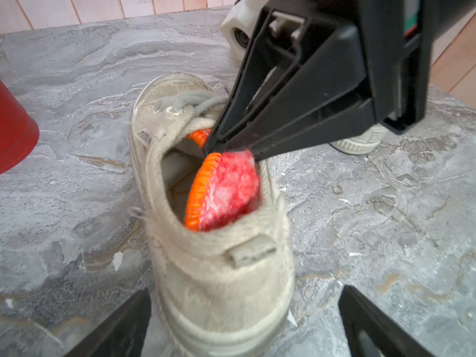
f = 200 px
- How far is the fingertip position from the shoe located at 356,145?
- Around 21.7 cm
